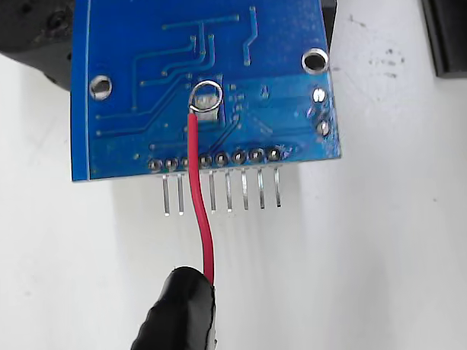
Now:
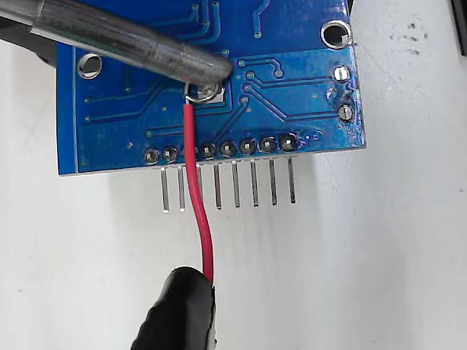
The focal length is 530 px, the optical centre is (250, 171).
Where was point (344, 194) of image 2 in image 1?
[326, 204]
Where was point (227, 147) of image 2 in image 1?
[221, 158]
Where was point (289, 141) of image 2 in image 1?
[274, 152]
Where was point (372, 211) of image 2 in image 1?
[351, 220]
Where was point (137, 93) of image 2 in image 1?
[142, 112]
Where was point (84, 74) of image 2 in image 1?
[95, 95]
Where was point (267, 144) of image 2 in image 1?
[255, 154]
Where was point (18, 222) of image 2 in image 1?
[26, 229]
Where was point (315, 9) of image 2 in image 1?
[296, 40]
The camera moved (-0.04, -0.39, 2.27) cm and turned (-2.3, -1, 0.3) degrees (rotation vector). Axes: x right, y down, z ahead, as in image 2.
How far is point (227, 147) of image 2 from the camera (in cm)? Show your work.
Match in image 1: (221, 158)
Lens distortion: small
Without the rotation = (221, 158) rotated by (2.3, 1, -0.3) degrees = (230, 137)
Disparity in y = 137 - 147 = -10 px
Pixels from centre = 137 - 171 = -34 px
Depth = (focal length * move down - pixels from centre * move ahead) / disparity = (530 * (-0.39) - (-34) * 2.27) / (-10) = (-206.7 - (-77.18)) / (-10) = -129.52 / (-10) = 13.0 cm
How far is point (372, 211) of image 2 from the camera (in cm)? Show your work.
Match in image 1: (351, 220)
Lens distortion: small
Without the rotation = (351, 220) rotated by (2.3, 1, -0.3) degrees = (361, 198)
Disparity in y = 198 - 211 = -13 px
Pixels from centre = 198 - 171 = 27 px
Depth = (focal length * move down - pixels from centre * move ahead) / disparity = (530 * (-0.39) - 27 * 2.27) / (-13) = (-206.7 - 61.29) / (-13) = -267.99 / (-13) = 20.6 cm
